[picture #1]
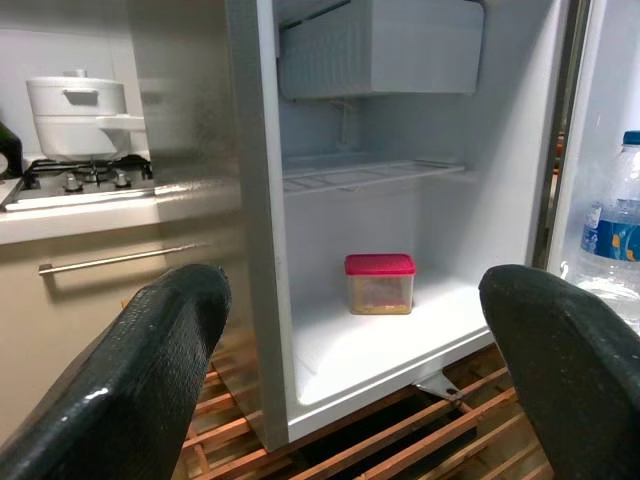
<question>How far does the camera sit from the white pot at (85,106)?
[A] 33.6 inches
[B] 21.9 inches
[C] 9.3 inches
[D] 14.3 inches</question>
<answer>[A] 33.6 inches</answer>
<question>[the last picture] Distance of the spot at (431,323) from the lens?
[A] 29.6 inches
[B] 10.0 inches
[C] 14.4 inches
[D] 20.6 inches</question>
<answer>[D] 20.6 inches</answer>
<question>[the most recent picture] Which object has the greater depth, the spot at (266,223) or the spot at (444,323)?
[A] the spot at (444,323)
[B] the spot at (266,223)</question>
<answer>[A] the spot at (444,323)</answer>
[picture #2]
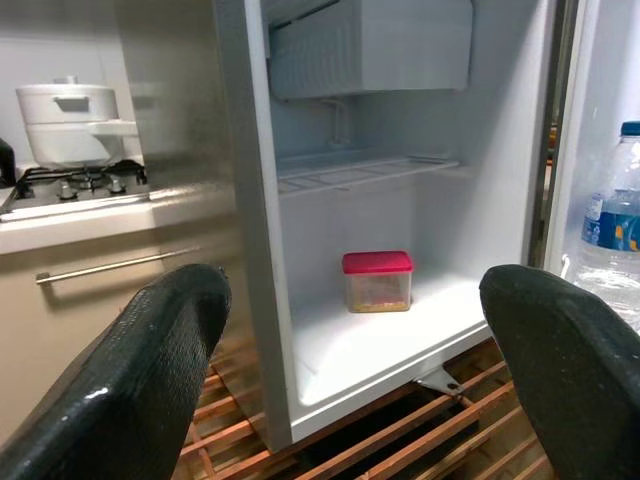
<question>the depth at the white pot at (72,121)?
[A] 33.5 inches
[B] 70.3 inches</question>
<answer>[A] 33.5 inches</answer>
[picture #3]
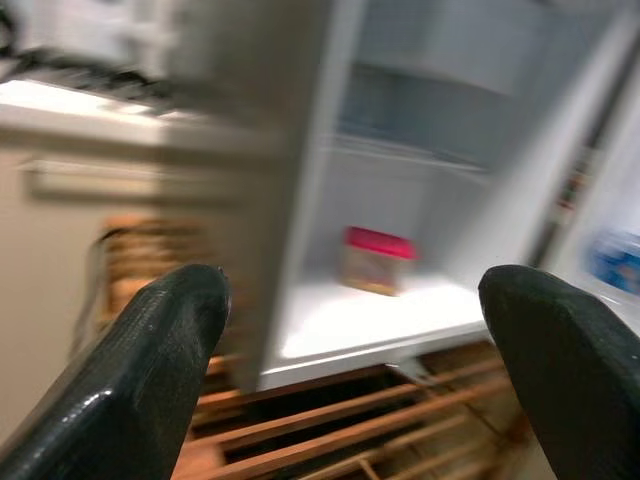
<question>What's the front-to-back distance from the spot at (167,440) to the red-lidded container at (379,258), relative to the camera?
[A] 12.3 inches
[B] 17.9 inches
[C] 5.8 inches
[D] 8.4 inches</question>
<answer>[B] 17.9 inches</answer>
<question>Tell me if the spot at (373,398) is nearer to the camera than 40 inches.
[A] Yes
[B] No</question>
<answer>[A] Yes</answer>
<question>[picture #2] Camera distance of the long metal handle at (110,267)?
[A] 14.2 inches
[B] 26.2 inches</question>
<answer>[B] 26.2 inches</answer>
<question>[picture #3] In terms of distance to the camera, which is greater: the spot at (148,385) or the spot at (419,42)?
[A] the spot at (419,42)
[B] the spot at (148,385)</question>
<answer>[A] the spot at (419,42)</answer>
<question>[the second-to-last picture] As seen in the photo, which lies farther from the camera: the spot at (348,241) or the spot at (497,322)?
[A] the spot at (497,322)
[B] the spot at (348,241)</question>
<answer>[B] the spot at (348,241)</answer>
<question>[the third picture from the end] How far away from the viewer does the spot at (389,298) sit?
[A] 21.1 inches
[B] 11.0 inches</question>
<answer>[A] 21.1 inches</answer>
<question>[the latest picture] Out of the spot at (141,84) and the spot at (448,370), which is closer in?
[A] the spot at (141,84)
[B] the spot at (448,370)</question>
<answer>[B] the spot at (448,370)</answer>
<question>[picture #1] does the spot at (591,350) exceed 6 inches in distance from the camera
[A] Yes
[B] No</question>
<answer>[B] No</answer>
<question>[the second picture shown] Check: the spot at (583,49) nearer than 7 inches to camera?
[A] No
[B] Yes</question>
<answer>[A] No</answer>
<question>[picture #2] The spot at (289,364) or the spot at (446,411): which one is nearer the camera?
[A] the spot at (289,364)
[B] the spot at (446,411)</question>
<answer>[A] the spot at (289,364)</answer>
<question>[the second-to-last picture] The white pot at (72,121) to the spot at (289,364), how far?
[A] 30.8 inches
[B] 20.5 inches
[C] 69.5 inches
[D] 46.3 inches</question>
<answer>[A] 30.8 inches</answer>
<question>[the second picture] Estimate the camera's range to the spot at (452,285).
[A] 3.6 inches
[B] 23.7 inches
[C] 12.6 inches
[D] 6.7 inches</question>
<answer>[B] 23.7 inches</answer>
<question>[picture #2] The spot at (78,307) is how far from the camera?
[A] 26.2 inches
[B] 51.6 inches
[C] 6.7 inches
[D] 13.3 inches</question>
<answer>[A] 26.2 inches</answer>
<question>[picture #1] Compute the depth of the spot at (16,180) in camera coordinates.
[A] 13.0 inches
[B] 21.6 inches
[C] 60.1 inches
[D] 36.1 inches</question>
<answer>[D] 36.1 inches</answer>
